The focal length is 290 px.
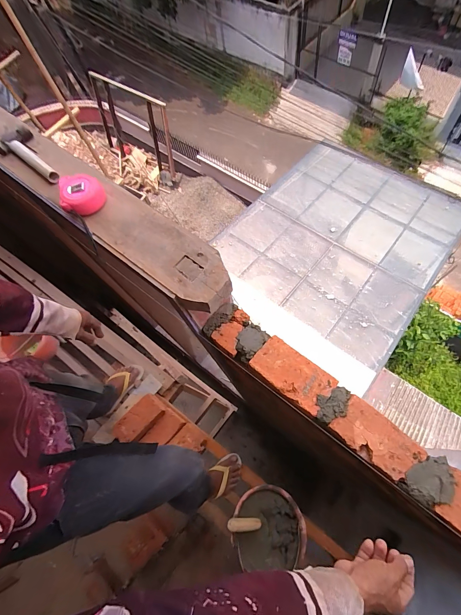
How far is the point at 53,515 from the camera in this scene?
1.466ft

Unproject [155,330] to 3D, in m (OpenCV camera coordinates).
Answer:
(-0.658, 0.231, 2.737)

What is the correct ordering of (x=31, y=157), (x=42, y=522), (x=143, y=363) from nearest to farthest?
(x=42, y=522) < (x=31, y=157) < (x=143, y=363)

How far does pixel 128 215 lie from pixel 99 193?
0.249 feet

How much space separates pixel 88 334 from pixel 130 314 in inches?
80.48

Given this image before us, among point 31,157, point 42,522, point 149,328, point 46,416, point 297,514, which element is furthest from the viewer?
point 149,328

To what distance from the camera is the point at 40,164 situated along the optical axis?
0.75 metres

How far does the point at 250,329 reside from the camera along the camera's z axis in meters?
0.72

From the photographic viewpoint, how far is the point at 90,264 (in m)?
1.76

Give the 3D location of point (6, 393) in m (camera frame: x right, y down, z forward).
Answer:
(-0.235, 0.094, 0.335)

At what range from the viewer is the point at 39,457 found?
0.45 meters

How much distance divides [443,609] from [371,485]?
1585 millimetres

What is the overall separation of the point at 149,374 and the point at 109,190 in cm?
87.6

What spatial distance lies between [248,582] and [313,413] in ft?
1.10

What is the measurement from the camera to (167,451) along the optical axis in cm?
70.2

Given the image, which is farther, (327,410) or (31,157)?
(31,157)

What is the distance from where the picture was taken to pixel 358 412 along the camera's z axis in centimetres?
60.4

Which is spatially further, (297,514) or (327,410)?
(297,514)

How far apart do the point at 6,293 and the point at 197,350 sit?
1852 millimetres

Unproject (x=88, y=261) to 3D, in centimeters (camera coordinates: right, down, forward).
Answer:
(-77.5, -24.6, 175.5)

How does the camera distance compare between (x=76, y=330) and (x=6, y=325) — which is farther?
(x=76, y=330)

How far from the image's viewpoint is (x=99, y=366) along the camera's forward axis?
145.6cm

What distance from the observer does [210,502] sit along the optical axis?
1.10 m
